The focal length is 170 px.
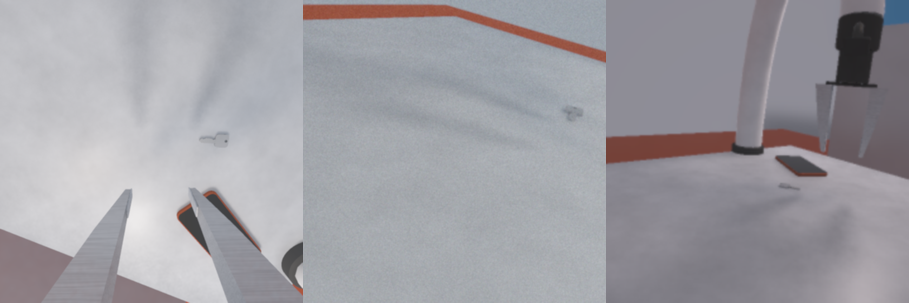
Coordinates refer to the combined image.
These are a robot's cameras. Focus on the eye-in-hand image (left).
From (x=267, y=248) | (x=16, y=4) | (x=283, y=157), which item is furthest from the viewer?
(x=267, y=248)

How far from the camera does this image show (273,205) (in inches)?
10.43

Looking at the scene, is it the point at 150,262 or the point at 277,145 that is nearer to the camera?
the point at 277,145

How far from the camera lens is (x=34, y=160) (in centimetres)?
24.7

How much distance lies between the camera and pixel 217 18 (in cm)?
19.7

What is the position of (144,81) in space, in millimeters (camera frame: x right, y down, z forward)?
(-9, -92, 216)

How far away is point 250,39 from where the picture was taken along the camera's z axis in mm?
203

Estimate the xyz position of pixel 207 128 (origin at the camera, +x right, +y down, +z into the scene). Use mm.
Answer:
(79, -32, 233)

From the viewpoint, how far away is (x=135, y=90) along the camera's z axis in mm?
219

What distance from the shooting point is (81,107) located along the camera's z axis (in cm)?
22.5

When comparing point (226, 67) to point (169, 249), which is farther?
point (169, 249)

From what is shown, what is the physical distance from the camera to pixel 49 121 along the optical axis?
231 mm

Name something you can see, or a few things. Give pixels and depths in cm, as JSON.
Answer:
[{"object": "key", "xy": [217, 140], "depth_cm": 23.4}]

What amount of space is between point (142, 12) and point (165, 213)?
28.0cm

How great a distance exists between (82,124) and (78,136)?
20mm

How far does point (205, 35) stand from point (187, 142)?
5.29 inches

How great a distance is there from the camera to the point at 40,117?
0.23 m

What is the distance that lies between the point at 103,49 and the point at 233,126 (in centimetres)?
20.0
